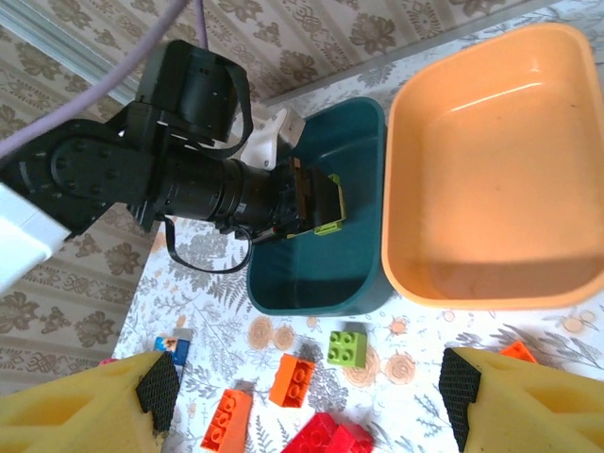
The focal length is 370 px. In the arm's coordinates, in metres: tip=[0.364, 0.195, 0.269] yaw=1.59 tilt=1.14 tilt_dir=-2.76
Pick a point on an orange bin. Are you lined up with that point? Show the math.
Orange bin: pixel (494, 197)
Spot straight below the gripper: (525, 422)
Error right in the picture ≈ 0.031 m, after correcting for the viewing angle (in raw pixels, the point is left of the landing spot)
Error up in the picture ≈ 0.180 m
Picture right, in the arm's axes = (cos(yaw), sin(yaw)) = (cos(1.59), sin(1.59)) = (-0.019, 1.000)
Picture up, in the arm's axes = (-sin(yaw), cos(yaw)) = (-1.000, -0.019)
Move = error right × picture right + error up × picture up = 0.031 × (-0.019, 1.000) + 0.180 × (-1.000, -0.019) = (-0.181, 0.028) m
New position = tip + move = (0.364, 0.195) + (-0.181, 0.028) = (0.183, 0.223) m
Length of the move = √((-0.181)² + 0.028²) = 0.183 m
Lined up (within 0.02 m)? 0.183 ≥ 0.02, so no
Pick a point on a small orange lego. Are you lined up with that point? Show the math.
Small orange lego: pixel (294, 373)
Spot straight below the gripper: (525, 422)
Error right in the picture ≈ -0.192 m
Error up in the picture ≈ 0.057 m
Picture right, in the arm's axes = (cos(yaw), sin(yaw)) = (cos(1.59), sin(1.59)) = (-0.019, 1.000)
Picture up, in the arm's axes = (-sin(yaw), cos(yaw)) = (-1.000, -0.019)
Move = error right × picture right + error up × picture up = -0.192 × (-0.019, 1.000) + 0.057 × (-1.000, -0.019) = (-0.053, -0.193) m
New position = tip + move = (0.364, 0.195) + (-0.053, -0.193) = (0.311, 0.002) m
Length of the move = √((-0.053)² + (-0.193)²) = 0.200 m
Lined up (within 0.02 m)? 0.200 ≥ 0.02, so no
